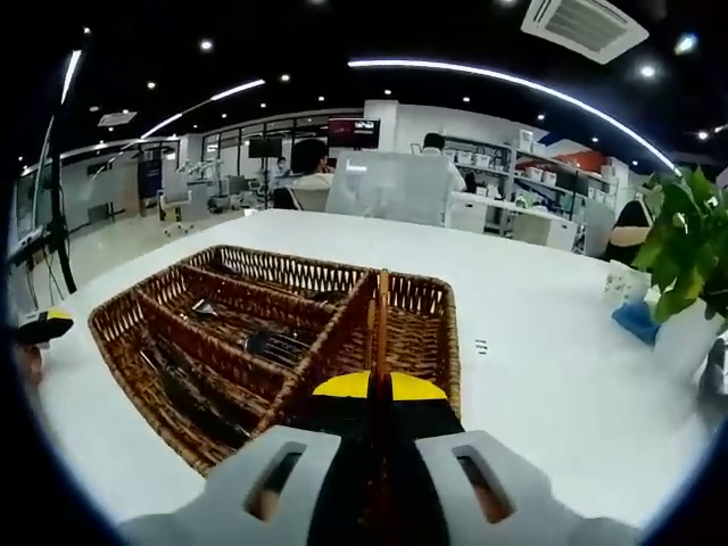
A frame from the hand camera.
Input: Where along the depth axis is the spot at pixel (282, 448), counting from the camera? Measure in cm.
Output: 4.9 cm.
